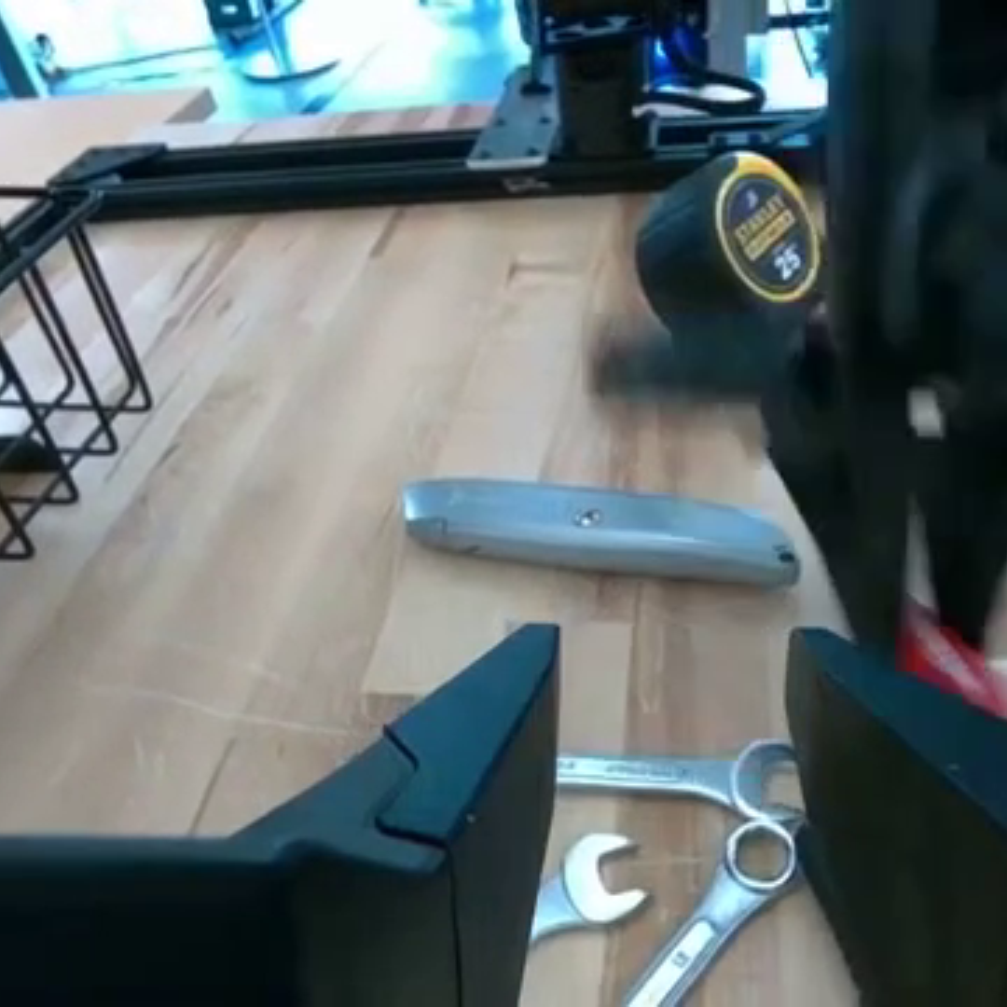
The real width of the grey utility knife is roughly 1.1 inches.
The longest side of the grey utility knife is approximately 5.5 inches.
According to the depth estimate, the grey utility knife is 12.7 inches from the camera.
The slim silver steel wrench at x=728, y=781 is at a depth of 10.1 inches.
